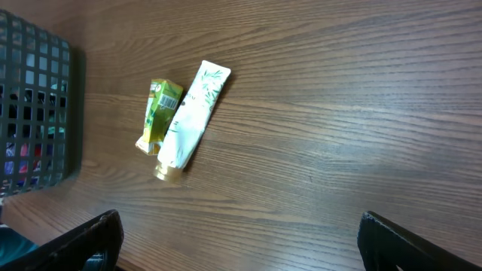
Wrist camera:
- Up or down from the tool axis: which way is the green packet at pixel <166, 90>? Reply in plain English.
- In the gripper frame, pointing straight at the green packet at pixel <166, 90> requires the gripper to move down.
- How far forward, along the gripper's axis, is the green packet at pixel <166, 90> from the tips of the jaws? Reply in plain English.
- To be level with the green packet at pixel <166, 90>, the gripper must still advance 341mm.
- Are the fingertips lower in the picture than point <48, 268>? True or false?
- False.
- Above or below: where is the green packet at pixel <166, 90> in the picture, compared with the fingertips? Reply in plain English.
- In the picture, the green packet at pixel <166, 90> is above the fingertips.
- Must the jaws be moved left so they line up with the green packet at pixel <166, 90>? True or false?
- true
